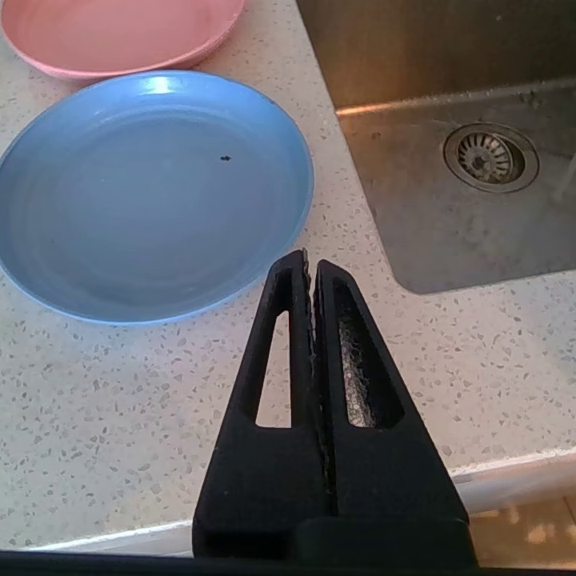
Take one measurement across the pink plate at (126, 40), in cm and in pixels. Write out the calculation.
Physical size: about 16.4 cm
Edge pixels: (8, 40), (223, 40)
Size in pixels = 223 - 8 = 215 px
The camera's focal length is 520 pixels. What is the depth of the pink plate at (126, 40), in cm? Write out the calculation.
Distance from the camera = focal length * physical size / size in pixels = 520 * 16.4 / 215 = 39.7 cm
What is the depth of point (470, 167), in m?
0.648
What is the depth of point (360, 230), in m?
0.332
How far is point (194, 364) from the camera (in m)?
0.290
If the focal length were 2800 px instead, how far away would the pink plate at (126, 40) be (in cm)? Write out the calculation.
Distance from the camera = focal length * physical size / size in pixels = 2800 * 16.4 / 215 = 213.6 cm
